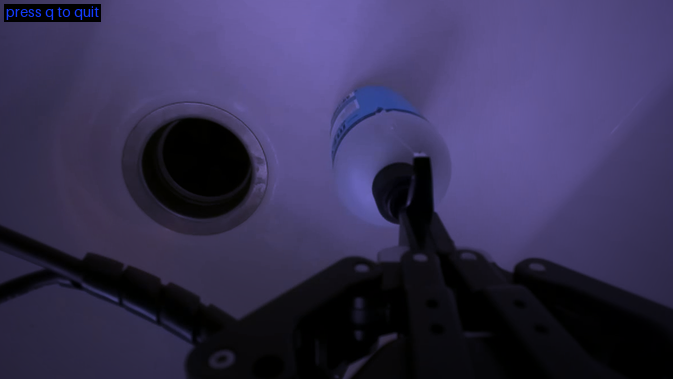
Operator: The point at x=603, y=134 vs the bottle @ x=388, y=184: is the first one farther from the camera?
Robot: Yes.
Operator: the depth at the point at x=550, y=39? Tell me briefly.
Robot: Close to 31.8 centimeters.
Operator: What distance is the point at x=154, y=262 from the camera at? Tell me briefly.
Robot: Estimated at 36.2 centimeters.
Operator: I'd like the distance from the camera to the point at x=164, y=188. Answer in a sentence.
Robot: The camera is 35.6 centimeters from the point at x=164, y=188.
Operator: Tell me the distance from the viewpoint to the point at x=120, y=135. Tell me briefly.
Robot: About 32.1 centimeters.
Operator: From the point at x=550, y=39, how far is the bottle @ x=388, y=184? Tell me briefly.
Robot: roughly 22.3 centimeters
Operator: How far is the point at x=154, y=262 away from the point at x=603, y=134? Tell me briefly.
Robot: ~39.8 centimeters
